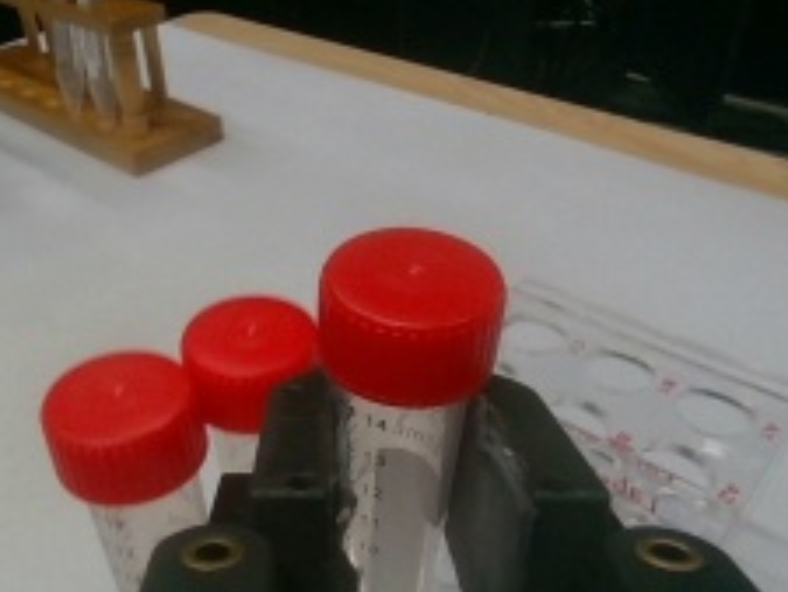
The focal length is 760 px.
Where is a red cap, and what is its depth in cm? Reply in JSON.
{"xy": [411, 299], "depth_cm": 7.3}
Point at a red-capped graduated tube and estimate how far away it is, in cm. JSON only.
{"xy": [253, 334], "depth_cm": 9.2}
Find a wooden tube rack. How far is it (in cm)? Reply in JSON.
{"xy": [159, 127], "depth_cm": 45.2}
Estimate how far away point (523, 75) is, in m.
1.660
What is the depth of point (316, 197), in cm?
40.9
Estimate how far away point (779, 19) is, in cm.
181.9
